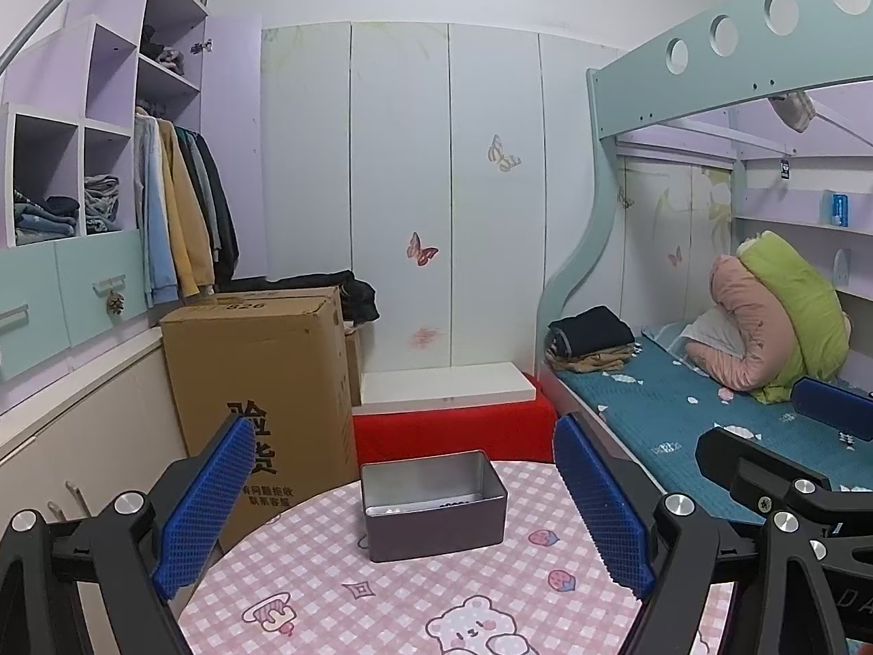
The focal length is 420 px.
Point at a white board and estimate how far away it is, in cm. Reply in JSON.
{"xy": [400, 148], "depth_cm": 161.1}
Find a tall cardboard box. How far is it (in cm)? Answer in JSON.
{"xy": [263, 357], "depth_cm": 97.8}
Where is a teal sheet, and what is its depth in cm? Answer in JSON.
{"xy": [657, 403], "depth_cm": 121.1}
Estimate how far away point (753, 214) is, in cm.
155.8
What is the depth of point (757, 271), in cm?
119.4
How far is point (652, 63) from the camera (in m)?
1.09
